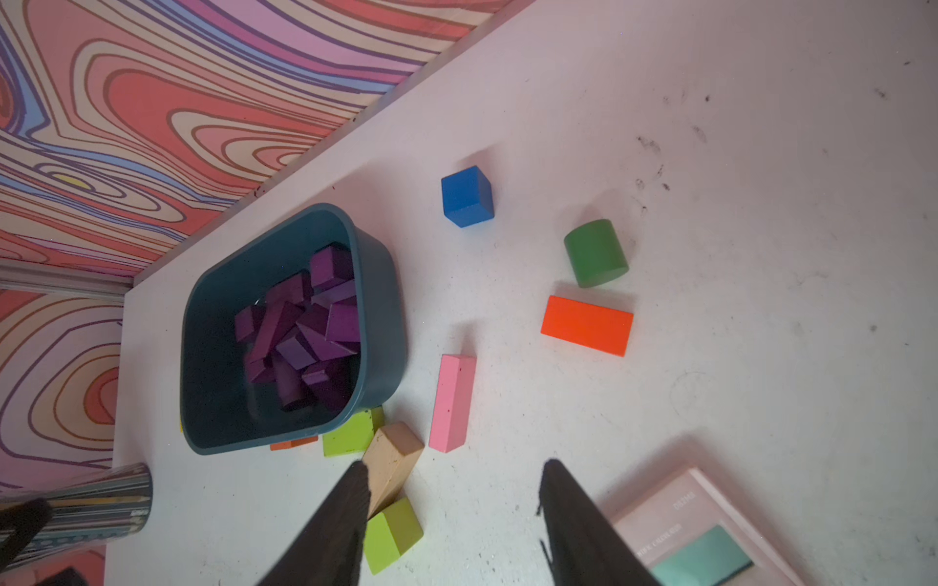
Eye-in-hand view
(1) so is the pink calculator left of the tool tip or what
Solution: No.
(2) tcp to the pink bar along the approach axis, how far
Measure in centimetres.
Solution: Something like 10.8 cm.
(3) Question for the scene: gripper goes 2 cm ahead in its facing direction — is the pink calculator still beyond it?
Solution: Yes.
